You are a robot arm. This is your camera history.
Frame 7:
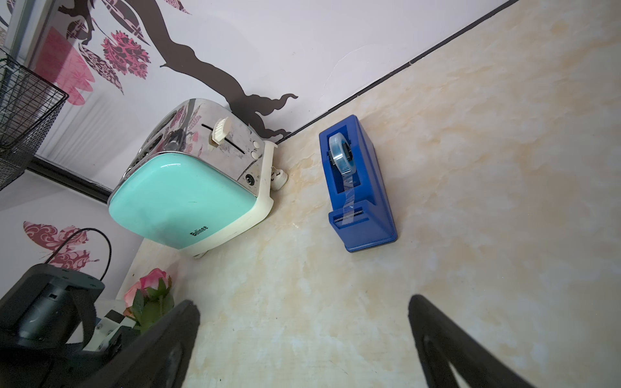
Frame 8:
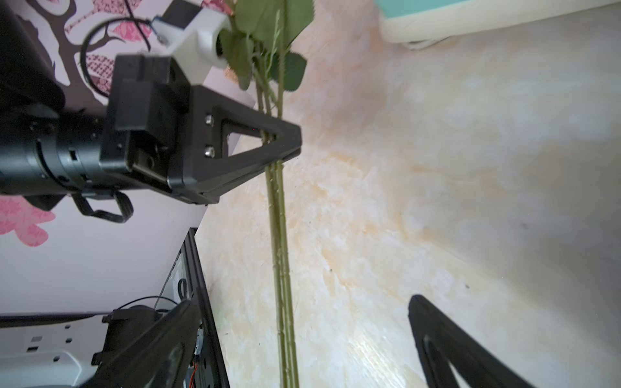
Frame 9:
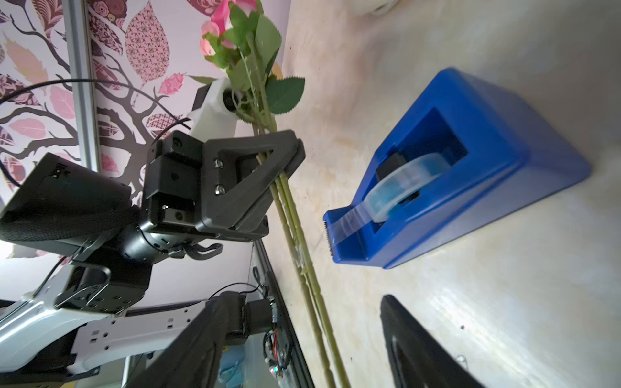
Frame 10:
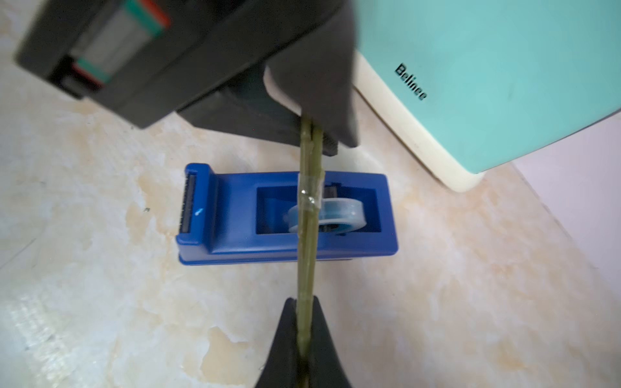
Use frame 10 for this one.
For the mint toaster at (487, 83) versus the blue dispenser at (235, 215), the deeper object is the mint toaster.
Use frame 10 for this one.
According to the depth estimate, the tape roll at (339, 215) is 13.4 cm from the camera.
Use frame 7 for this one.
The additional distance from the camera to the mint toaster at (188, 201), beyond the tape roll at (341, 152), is 8.4 cm.
